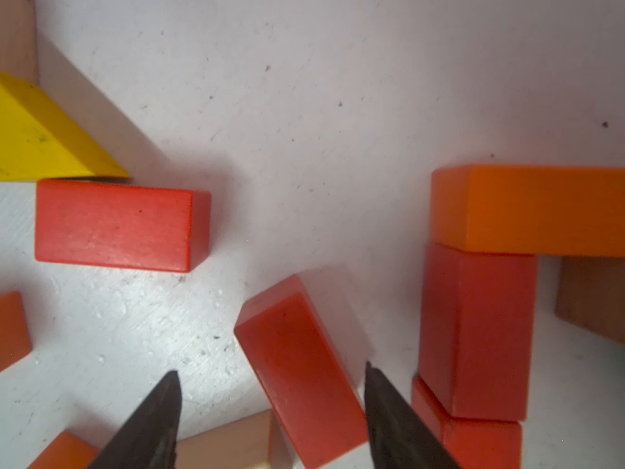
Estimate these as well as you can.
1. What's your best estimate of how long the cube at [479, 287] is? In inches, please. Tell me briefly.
Measured end to end, the cube at [479, 287] is approximately 2.2 inches.
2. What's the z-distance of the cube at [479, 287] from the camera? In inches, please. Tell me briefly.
The cube at [479, 287] lies at roughly 4.4 inches from the camera.
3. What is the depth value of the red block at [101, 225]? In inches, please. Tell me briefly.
Relative to the camera, the red block at [101, 225] sits at a depth of 4.5 inches.
